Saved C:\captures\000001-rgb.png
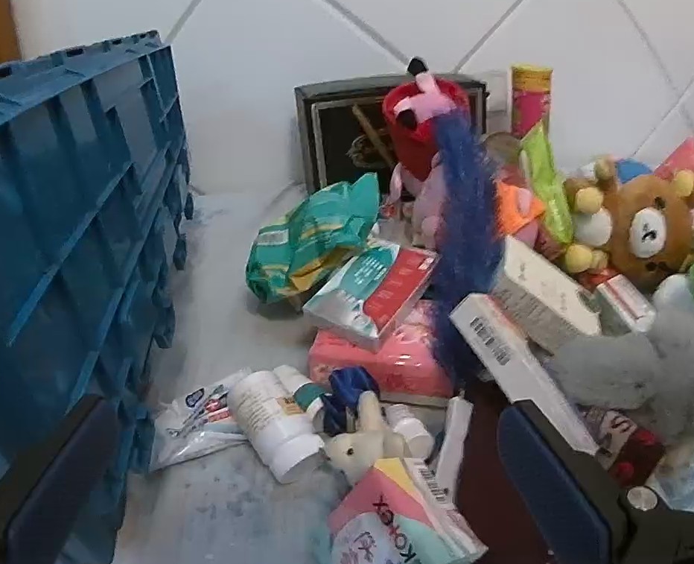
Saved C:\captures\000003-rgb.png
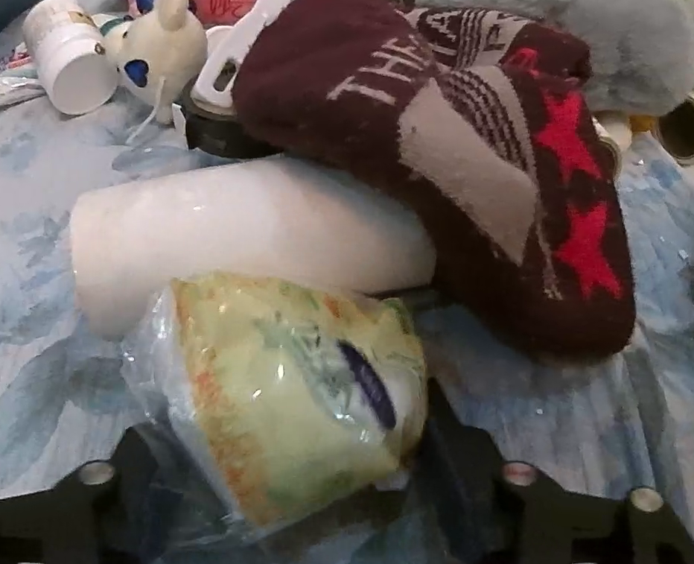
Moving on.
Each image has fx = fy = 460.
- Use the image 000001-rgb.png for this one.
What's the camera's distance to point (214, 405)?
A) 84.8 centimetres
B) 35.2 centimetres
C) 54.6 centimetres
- B
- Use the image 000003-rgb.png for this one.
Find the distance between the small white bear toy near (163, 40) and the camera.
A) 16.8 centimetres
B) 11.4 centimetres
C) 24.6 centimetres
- A
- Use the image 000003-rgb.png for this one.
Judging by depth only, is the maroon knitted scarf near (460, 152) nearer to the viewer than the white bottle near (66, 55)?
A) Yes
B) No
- A
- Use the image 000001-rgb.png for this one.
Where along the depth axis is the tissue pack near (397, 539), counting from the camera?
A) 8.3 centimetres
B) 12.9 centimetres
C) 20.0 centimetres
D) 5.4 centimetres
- C
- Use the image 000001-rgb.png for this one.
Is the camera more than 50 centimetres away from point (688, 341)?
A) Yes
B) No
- B
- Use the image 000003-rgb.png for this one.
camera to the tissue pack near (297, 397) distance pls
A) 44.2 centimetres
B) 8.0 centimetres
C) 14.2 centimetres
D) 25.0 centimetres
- B
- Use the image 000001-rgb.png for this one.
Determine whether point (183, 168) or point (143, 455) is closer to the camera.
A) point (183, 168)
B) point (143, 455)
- B
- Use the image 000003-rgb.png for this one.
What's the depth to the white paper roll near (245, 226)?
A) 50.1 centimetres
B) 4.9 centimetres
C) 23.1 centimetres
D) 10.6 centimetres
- D
